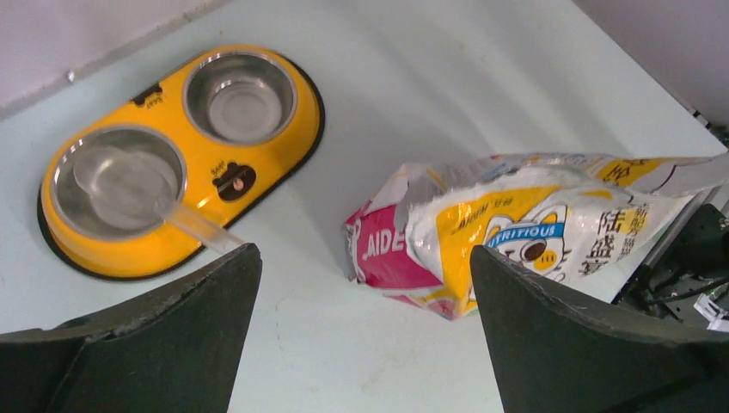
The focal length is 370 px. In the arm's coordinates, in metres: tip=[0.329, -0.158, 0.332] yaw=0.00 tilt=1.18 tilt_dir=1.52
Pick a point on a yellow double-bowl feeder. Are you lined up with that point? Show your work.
Yellow double-bowl feeder: at (221, 126)
Where the gripper would land if lowered straight down: (326, 298)
Gap right in the picture ≈ -0.148 m
Gap up in the picture ≈ 0.221 m
Picture right, in the arm's axes = (cos(yaw), sin(yaw)) = (cos(0.00), sin(0.00)) = (1.000, 0.000)
Picture up, in the arm's axes = (-sin(yaw), cos(yaw)) = (0.000, 1.000)
Move = gap right · picture right + gap up · picture up = -0.148 · (1.000, 0.000) + 0.221 · (0.000, 1.000) = (-0.148, 0.221) m
Target = tip + move = (0.329, -0.158) + (-0.148, 0.221) = (0.181, 0.063) m
Distance to move = √((-0.148)² + 0.221²) = 0.266 m
Lined up (within 0.02 m)? 0.266 ≥ 0.02, so no
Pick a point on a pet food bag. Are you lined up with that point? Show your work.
Pet food bag: at (566, 210)
Where the gripper would land if lowered straight down: (326, 298)
Gap right in the picture ≈ 0.191 m
Gap up in the picture ≈ 0.063 m
Picture right, in the arm's axes = (cos(yaw), sin(yaw)) = (cos(0.00), sin(0.00)) = (1.000, 0.000)
Picture up, in the arm's axes = (-sin(yaw), cos(yaw)) = (0.000, 1.000)
Move = gap right · picture right + gap up · picture up = 0.191 · (1.000, 0.000) + 0.063 · (0.000, 1.000) = (0.191, 0.063) m
Target = tip + move = (0.329, -0.158) + (0.191, 0.063) = (0.520, -0.095) m
Distance to move = √(0.191² + 0.063²) = 0.201 m
Lined up (within 0.02 m)? 0.201 ≥ 0.02, so no
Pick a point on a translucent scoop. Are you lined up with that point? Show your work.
Translucent scoop: at (117, 178)
Where the gripper would land if lowered straight down: (326, 298)
Gap right in the picture ≈ -0.258 m
Gap up in the picture ≈ 0.137 m
Picture right, in the arm's axes = (cos(yaw), sin(yaw)) = (cos(0.00), sin(0.00)) = (1.000, 0.000)
Picture up, in the arm's axes = (-sin(yaw), cos(yaw)) = (0.000, 1.000)
Move = gap right · picture right + gap up · picture up = -0.258 · (1.000, 0.000) + 0.137 · (0.000, 1.000) = (-0.258, 0.137) m
Target = tip + move = (0.329, -0.158) + (-0.258, 0.137) = (0.071, -0.021) m
Distance to move = √((-0.258)² + 0.137²) = 0.292 m
Lined up (within 0.02 m)? 0.292 ≥ 0.02, so no
